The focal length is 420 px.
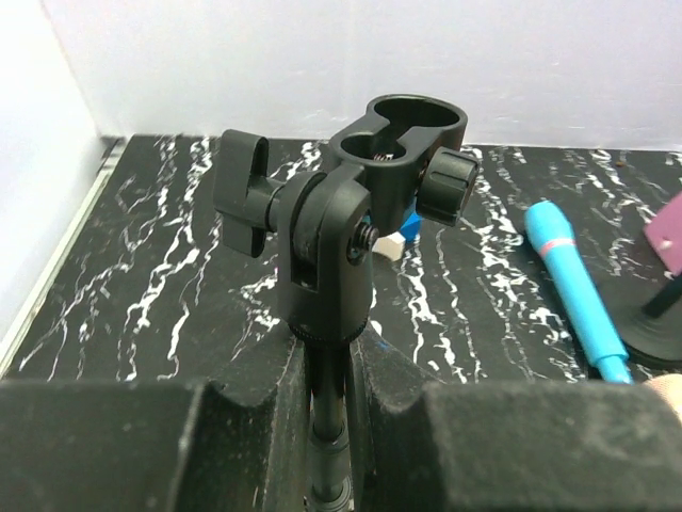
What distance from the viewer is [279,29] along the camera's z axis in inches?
20.91

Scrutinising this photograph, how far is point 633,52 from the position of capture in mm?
557

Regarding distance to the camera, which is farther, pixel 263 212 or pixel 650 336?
pixel 650 336

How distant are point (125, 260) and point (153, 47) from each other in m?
0.290

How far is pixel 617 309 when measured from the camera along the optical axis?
0.428 meters

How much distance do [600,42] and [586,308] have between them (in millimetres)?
376

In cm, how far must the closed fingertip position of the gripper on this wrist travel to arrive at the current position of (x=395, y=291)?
31.5

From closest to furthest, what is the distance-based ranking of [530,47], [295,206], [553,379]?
[295,206]
[553,379]
[530,47]

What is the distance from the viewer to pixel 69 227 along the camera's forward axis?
507mm

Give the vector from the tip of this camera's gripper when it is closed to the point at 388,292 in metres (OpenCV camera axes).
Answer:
(0.062, 0.018, 0.305)

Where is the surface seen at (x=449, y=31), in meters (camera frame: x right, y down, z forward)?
(0.150, -0.295, 0.535)

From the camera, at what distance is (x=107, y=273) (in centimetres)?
45.6

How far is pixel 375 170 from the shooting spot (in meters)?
0.087

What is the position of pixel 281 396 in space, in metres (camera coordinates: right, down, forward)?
(-0.008, 0.022, 0.067)

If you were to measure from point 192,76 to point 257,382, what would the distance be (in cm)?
59.5

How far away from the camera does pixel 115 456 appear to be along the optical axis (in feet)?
0.099

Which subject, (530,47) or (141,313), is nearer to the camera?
(141,313)

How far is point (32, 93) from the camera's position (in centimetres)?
48.6

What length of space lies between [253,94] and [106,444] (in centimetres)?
62.3

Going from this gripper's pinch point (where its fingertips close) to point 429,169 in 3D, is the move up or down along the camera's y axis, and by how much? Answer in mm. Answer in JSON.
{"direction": "up", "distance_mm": 39}

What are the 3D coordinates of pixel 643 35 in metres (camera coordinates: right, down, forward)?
(0.406, -0.293, 0.541)

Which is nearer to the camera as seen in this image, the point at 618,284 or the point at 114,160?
the point at 618,284

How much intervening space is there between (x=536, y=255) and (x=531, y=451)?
52.3 centimetres

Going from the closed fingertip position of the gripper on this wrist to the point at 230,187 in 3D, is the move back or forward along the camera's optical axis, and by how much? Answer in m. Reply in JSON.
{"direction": "back", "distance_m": 0.058}

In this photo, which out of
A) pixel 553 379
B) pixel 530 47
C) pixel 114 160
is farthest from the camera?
pixel 114 160

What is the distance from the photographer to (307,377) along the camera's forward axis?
0.107m

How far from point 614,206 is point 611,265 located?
0.392 feet
